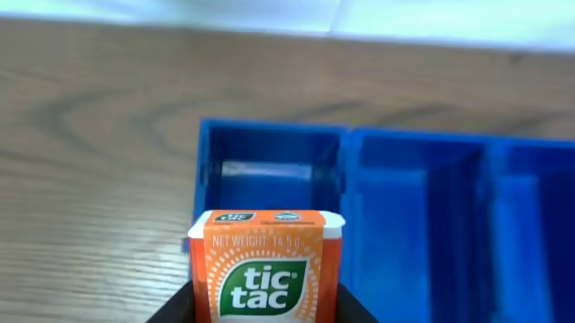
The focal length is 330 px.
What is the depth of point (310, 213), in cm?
8.8
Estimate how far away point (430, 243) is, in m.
0.273
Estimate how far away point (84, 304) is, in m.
0.265
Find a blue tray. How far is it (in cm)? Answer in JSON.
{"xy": [462, 206], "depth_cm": 23.7}
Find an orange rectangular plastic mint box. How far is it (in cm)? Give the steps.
Location: (264, 251)
Opposite edges: (194, 287), (336, 287)
Span in the image = 336 - 194 = 142 px
Actual span ~ 3.5 cm
Depth = focal length * actual span / span in the image = 330 * 3.5 / 142 = 8.1 cm
